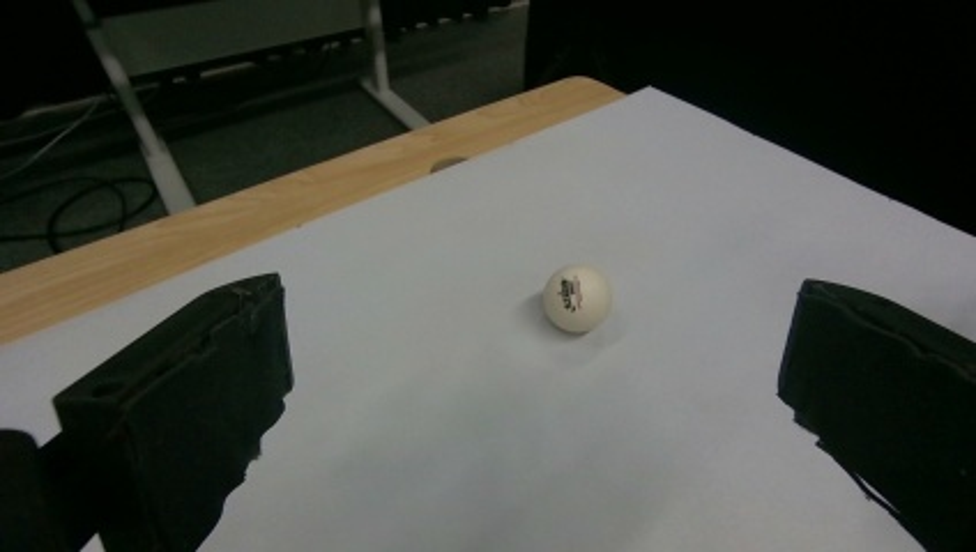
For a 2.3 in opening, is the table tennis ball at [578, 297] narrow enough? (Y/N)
Y
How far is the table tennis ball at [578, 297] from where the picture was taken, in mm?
278
